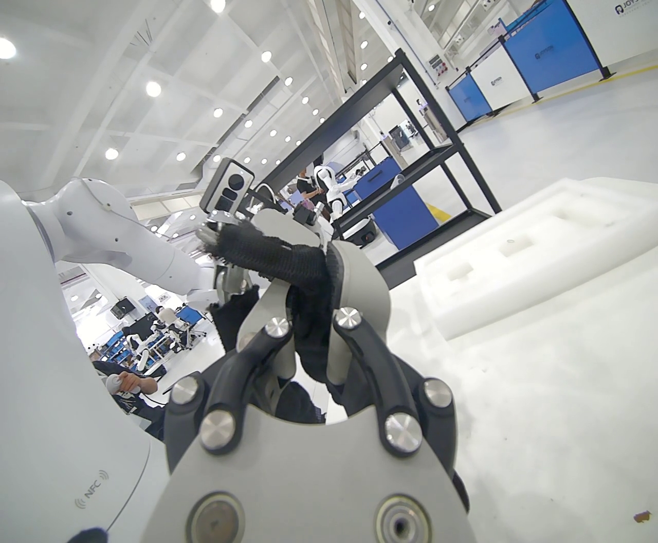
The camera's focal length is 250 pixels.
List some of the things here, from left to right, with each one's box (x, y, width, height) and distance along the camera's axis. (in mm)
- black metal shelf: [263, 49, 238, 239], 1222 mm
- blue cabinet: [355, 157, 83, 93], 1824 mm
- white foam tray: [414, 178, 244, 161], 305 mm
- blue partition panel: [448, 73, 44, 48], 4332 mm
- white partition panel: [472, 47, 58, 63], 3555 mm

